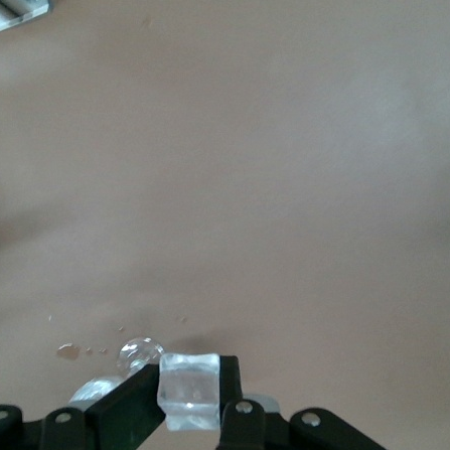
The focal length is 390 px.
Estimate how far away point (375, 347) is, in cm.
51.7
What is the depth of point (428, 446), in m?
0.523
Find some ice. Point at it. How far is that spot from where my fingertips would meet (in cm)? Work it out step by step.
Where the fingertips would meet: at (188, 377), depth ≈ 16.4 cm
Ice: at (189, 377), depth ≈ 13.9 cm
Ahead = object depth - fingertip depth = 13.9 - 16.4 = -2.5 cm
Right of the fingertips ≈ 0.2 cm
Down from the fingertips ≈ -0.9 cm
Total distance = sqrt(ahead^2 + right^2 + down^2) = sqrt((-2.5)^2 + 0.2^2 + (-0.9)^2) = 2.7 cm
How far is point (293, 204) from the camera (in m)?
0.510
